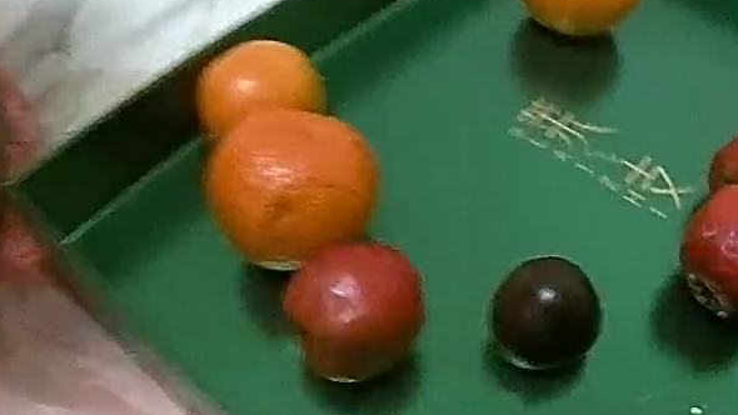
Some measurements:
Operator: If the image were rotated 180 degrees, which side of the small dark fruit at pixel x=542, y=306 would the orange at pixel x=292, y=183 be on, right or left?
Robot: right
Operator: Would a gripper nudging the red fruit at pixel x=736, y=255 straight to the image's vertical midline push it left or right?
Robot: left
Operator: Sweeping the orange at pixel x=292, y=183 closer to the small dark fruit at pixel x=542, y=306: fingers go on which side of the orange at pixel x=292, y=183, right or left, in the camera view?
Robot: left
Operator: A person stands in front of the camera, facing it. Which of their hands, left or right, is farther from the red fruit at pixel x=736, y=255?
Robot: right
